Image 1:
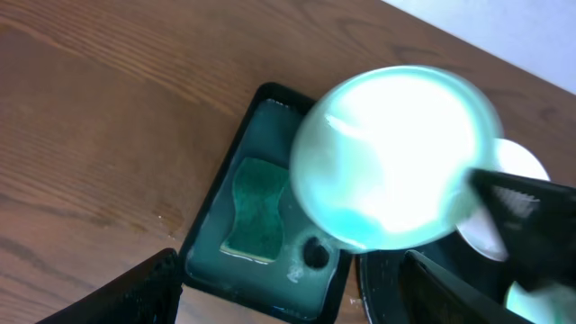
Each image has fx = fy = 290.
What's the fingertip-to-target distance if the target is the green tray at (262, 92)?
34.2cm
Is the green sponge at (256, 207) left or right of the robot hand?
left
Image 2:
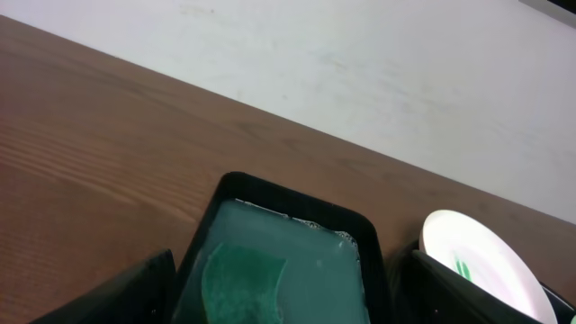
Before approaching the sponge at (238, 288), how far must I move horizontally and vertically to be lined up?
left by 4.1cm, then down by 12.7cm
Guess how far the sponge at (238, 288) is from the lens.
24.1cm
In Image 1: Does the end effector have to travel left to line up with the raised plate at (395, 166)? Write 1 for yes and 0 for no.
0
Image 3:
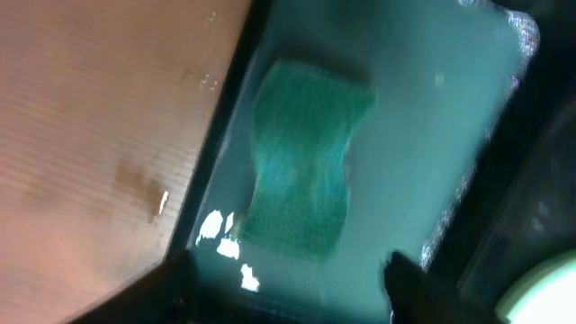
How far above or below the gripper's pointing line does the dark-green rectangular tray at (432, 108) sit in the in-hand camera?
up by 1.8cm
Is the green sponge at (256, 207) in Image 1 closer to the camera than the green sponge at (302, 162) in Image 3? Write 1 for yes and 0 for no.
0
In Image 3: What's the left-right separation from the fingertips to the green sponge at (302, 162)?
right by 0.8cm
